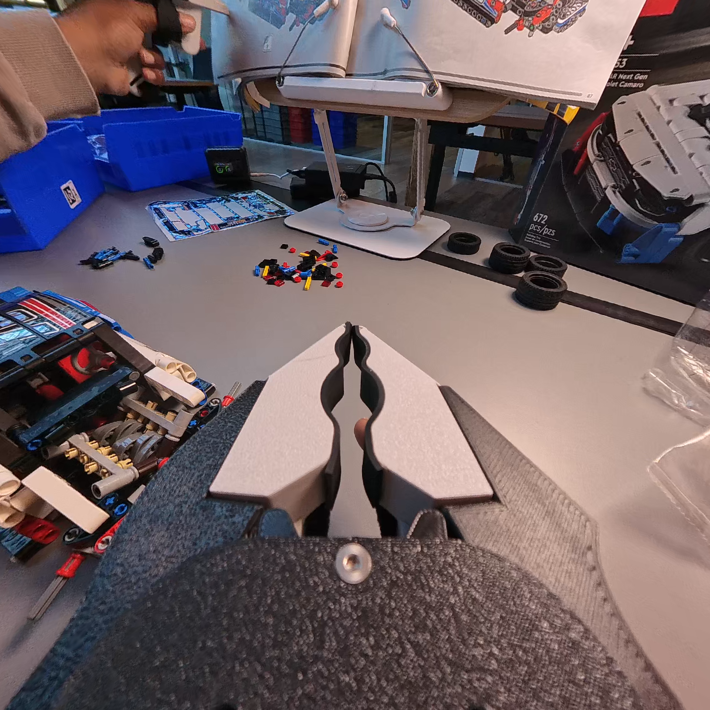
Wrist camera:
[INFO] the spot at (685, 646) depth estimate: 13 centimetres
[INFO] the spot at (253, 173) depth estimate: 63 centimetres
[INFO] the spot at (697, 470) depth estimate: 16 centimetres
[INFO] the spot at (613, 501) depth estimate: 17 centimetres
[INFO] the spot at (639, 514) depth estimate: 16 centimetres
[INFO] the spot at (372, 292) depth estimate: 32 centimetres
